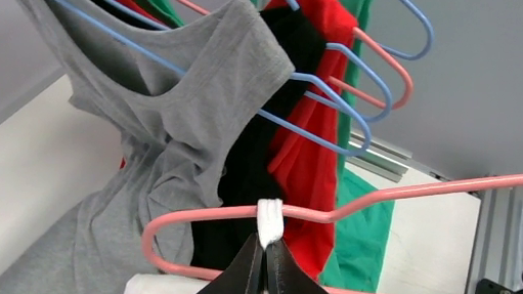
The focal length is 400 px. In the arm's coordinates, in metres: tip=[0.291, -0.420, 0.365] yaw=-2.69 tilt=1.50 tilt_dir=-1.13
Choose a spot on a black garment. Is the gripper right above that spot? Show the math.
Black garment: pixel (248, 182)
Going straight down, the gripper lands at: (264, 243)
Error right in the picture ~ 0.007 m (measured parallel to the ground, though from here the point appears left of the landing spot)
Error up in the picture ~ 0.177 m
Picture right, in the arm's axes = (cos(yaw), sin(yaw)) = (cos(-2.69), sin(-2.69)) = (-0.900, -0.436)
Picture up, in the arm's axes = (-sin(yaw), cos(yaw)) = (0.436, -0.900)
Move = error right * picture right + error up * picture up = 0.007 * (-0.900, -0.436) + 0.177 * (0.436, -0.900) = (0.071, -0.162) m
Goal = tip + move = (0.291, -0.420) + (0.071, -0.162) = (0.362, -0.582) m
Length of the move = sqrt(0.071**2 + (-0.162)**2) = 0.177 m
Lined up (within 0.02 m)? 0.177 >= 0.02, so no
